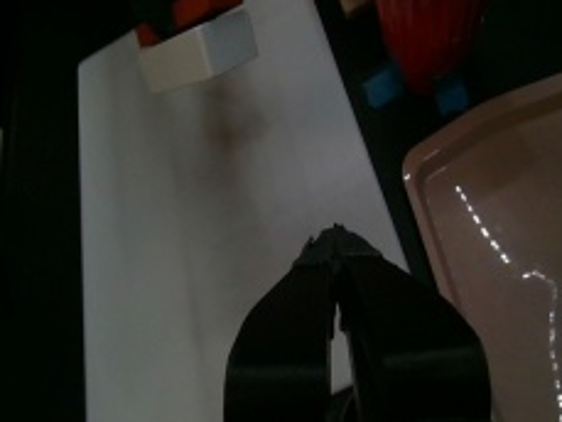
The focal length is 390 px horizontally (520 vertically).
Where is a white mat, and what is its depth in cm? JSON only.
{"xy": [209, 256], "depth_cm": 31.3}
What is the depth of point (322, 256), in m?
0.116
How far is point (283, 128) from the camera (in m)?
0.331
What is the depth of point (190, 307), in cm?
30.3
